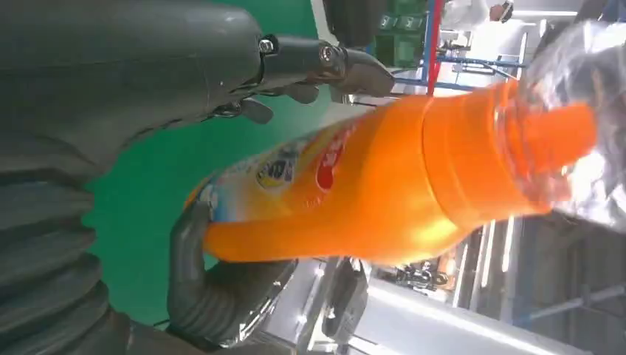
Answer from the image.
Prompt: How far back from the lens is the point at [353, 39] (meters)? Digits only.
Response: 0.805

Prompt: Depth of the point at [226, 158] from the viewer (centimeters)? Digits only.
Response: 52.4

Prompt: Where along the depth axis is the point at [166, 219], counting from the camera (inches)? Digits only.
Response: 16.7

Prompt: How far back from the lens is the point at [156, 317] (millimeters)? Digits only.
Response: 442

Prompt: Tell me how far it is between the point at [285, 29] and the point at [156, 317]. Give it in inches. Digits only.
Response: 21.5

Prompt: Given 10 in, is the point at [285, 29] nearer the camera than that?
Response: No

